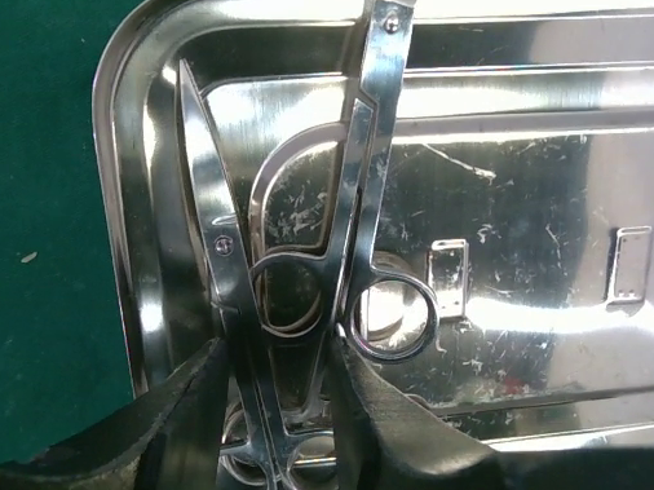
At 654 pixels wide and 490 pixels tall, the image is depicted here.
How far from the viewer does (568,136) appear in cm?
14.8

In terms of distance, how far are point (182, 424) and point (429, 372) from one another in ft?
0.310

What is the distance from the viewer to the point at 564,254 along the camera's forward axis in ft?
0.514

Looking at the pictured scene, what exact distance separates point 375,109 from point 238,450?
10.7cm

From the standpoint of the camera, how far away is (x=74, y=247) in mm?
135

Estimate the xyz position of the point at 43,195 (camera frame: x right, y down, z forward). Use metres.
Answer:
(-0.075, -0.013, 0.131)

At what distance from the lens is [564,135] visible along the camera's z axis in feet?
0.485

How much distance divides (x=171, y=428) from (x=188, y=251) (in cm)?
6.4

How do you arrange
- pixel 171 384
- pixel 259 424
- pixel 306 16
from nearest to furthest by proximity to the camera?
pixel 171 384
pixel 306 16
pixel 259 424

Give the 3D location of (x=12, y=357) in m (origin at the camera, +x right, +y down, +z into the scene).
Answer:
(-0.090, 0.032, 0.139)

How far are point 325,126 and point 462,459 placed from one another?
94 millimetres

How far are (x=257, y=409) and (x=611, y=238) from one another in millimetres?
120

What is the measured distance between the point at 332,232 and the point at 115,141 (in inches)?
2.41

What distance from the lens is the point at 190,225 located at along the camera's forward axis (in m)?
0.135

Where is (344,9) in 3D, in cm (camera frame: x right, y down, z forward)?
(0.4, -5.9, 12.9)

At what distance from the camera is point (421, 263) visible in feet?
0.490

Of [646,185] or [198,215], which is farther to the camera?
[646,185]

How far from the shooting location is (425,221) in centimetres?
14.6

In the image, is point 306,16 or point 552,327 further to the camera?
point 552,327

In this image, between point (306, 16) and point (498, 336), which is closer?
point (306, 16)

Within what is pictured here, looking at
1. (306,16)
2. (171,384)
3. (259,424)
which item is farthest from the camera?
(259,424)

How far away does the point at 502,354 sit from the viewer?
16.2cm

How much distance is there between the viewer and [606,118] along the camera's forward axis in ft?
0.488
